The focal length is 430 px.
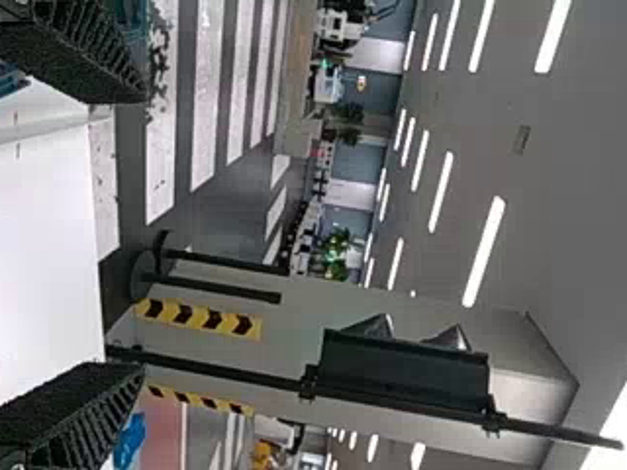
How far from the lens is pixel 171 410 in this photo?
3.750 meters

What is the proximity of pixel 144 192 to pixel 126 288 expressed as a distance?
1.892 ft

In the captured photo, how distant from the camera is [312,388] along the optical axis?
175.0cm

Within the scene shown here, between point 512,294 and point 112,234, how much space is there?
306.9 centimetres

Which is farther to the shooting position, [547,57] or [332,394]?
[547,57]

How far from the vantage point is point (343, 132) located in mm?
14442

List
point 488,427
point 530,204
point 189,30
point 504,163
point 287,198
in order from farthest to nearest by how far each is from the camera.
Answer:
point 287,198 > point 504,163 > point 530,204 > point 189,30 > point 488,427

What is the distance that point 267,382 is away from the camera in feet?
5.827

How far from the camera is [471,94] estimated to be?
585.9 centimetres

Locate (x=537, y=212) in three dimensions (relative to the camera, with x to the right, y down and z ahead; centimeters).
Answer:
(177.3, -17.9, 336.9)

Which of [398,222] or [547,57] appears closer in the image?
[547,57]

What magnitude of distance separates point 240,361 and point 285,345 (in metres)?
0.322

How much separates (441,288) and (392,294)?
262.9 cm

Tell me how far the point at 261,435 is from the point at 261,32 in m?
8.096

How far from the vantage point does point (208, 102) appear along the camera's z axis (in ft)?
10.908

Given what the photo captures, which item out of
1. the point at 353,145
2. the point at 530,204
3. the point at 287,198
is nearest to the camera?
the point at 530,204

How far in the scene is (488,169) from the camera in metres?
4.640

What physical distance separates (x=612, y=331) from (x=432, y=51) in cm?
849.1

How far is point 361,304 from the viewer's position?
9.999 ft

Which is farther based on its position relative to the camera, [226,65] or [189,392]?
[226,65]

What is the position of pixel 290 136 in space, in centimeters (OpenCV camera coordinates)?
(-36.2, -158.4, 678.4)

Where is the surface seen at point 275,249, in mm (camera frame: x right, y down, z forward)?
(-822, 314, 9129)

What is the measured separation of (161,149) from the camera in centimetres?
261.6
